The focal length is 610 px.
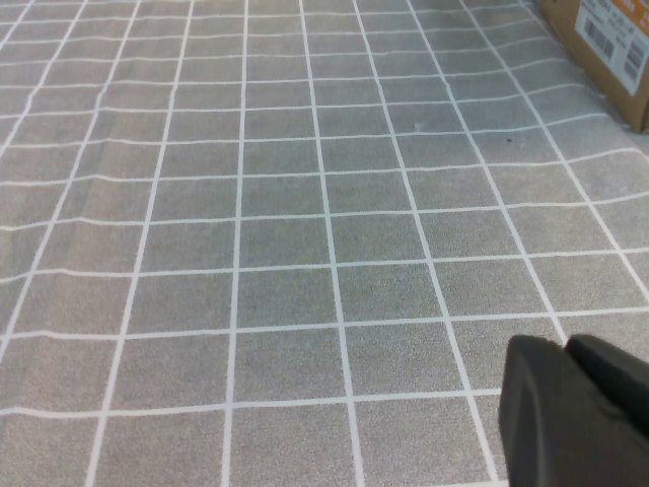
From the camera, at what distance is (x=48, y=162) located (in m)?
0.369

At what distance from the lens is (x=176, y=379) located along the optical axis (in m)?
0.255

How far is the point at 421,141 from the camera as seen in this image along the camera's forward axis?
15.21 inches

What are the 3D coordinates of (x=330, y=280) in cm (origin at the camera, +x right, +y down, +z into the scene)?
(0.4, 1.1, 29.6)

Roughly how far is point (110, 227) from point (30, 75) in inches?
7.72

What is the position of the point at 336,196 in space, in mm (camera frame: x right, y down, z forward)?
(8, -34, 345)

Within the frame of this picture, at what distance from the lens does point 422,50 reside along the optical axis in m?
0.481

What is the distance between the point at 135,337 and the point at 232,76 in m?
0.245

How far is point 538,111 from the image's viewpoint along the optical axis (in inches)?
16.15

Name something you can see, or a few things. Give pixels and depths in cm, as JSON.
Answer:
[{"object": "box", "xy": [608, 42], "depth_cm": 41.5}]

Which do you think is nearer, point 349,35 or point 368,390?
point 368,390

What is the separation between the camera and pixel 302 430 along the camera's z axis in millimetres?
237

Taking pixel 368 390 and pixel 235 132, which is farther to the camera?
pixel 235 132

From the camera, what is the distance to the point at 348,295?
11.38 inches

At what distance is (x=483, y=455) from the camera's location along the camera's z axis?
230 millimetres

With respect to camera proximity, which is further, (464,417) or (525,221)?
(525,221)

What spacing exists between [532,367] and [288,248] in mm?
230

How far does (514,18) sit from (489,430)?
401mm
